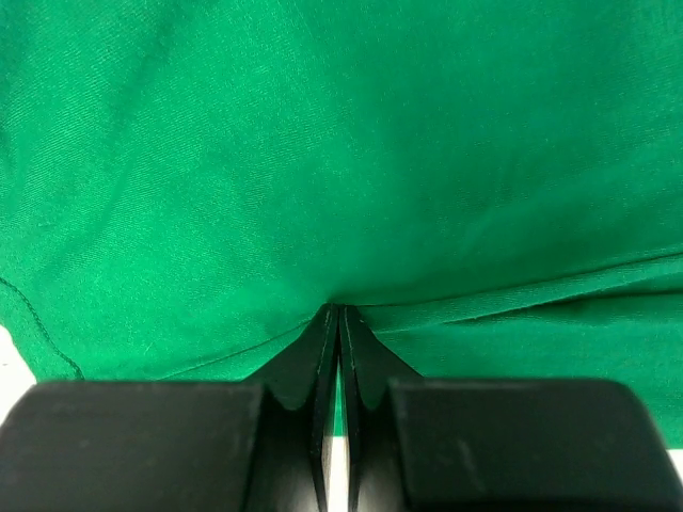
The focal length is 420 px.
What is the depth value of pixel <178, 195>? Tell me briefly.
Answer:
The camera is separated from pixel <178, 195> by 5.2 in.
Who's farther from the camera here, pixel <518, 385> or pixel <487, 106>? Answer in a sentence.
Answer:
In this photo, of pixel <518, 385> and pixel <487, 106>, the more distant one is pixel <487, 106>.
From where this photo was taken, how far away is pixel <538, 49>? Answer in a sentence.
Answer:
The estimated depth of pixel <538, 49> from the camera is 3.8 in.
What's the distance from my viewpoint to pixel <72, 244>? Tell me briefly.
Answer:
The picture puts pixel <72, 244> at a depth of 6.0 in.
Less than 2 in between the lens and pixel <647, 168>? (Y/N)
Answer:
N
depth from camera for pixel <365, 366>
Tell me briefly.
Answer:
Pixel <365, 366> has a depth from the camera of 3.5 in.
